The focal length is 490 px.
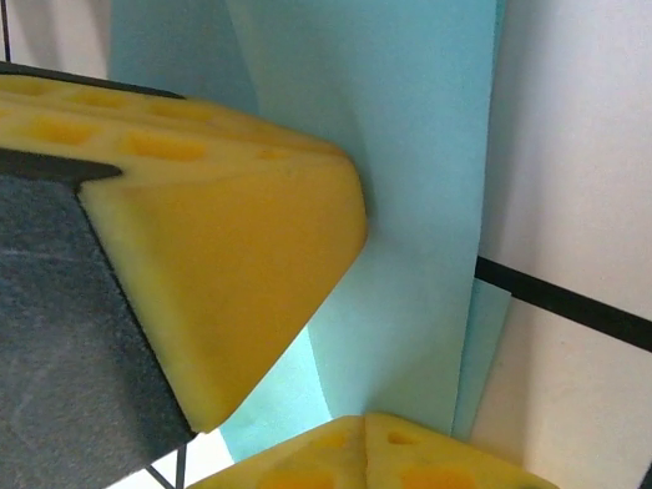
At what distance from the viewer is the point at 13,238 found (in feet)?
0.16

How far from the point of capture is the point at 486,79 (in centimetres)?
6.5

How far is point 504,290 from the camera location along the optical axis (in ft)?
0.23

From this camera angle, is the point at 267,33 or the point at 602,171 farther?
the point at 267,33

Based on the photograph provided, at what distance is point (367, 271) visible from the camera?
0.08m

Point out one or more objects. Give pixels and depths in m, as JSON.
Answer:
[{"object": "paper", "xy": [405, 142], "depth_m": 0.073}]

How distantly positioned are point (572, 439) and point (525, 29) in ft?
0.19

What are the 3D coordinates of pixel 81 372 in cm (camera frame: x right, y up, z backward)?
(-2.8, -1.5, -5.7)

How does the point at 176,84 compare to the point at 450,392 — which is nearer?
the point at 450,392

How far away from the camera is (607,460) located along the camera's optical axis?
0.07 metres

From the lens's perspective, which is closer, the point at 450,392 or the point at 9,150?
the point at 9,150

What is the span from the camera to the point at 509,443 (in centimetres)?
7.5

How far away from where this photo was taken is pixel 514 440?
74mm

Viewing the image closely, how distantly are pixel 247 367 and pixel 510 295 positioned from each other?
39 millimetres

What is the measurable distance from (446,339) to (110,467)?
2.01 inches

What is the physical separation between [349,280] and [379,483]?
34mm

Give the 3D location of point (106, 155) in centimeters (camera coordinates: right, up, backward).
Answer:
(-2.4, 1.0, -5.5)

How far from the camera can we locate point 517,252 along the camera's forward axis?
0.07 m
